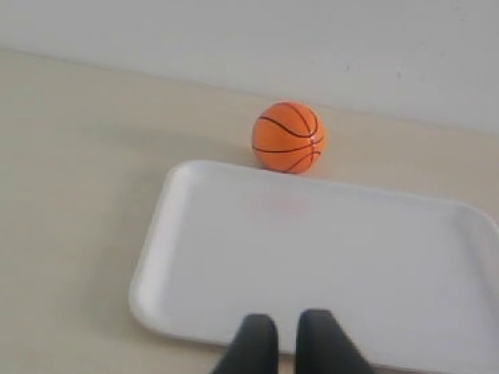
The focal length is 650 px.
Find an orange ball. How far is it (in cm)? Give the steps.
Location: (287, 137)
Endpoints: (252, 137), (324, 137)
Size in the image = 324 − 252 = 72 px
Physical size ≈ 5.8 cm
Depth = focal length × physical size ÷ size in the image = 650 × 5.8 ÷ 72 = 52.4 cm
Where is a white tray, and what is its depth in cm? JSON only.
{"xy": [414, 271], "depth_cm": 46.4}
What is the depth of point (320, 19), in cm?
63.6
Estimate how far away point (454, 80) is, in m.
0.665
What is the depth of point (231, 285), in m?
0.416
